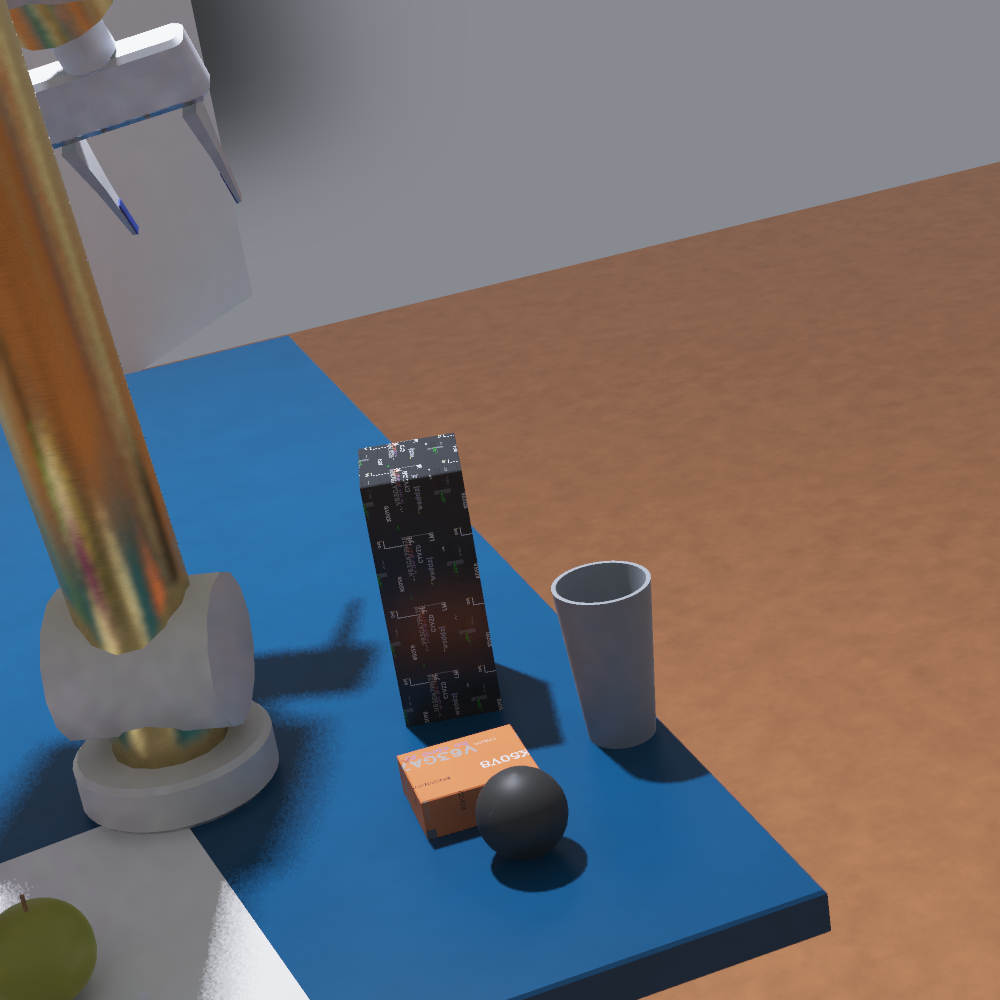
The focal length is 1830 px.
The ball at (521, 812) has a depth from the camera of 108.9 centimeters.
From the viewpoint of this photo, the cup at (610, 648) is 118.9 centimeters away.
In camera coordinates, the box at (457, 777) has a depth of 116.7 centimeters.
